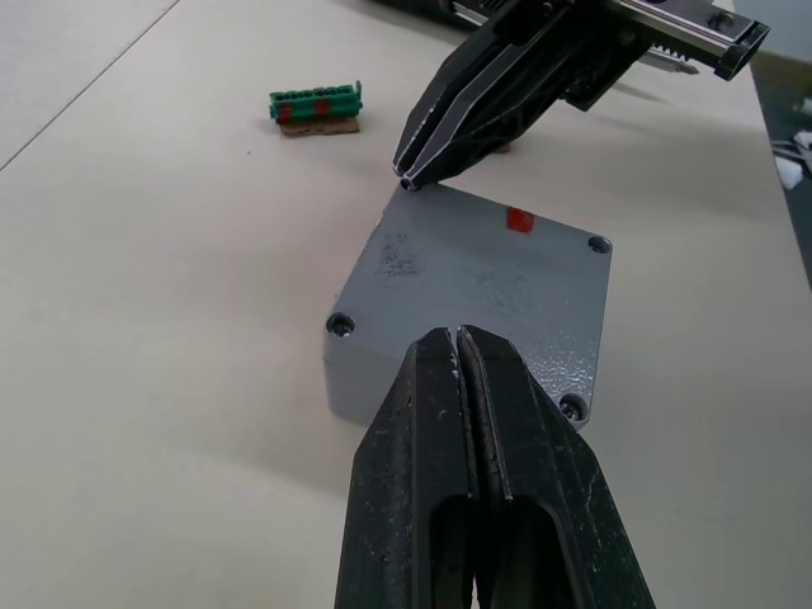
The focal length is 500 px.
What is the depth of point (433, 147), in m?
0.162
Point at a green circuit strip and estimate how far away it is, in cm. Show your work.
Pixel: (315, 107)
Edges: (271, 110), (361, 98)
Size in the image = √((361 - 271)² + (110 - 98)²) = 91 px
Actual size ≈ 4.5 cm
Depth = focal length × actual size / size in the image = 500 × 4.5 / 91 = 24.7 cm
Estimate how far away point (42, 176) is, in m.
0.215
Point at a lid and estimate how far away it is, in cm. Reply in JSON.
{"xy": [496, 273], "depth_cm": 14.7}
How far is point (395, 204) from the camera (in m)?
0.155
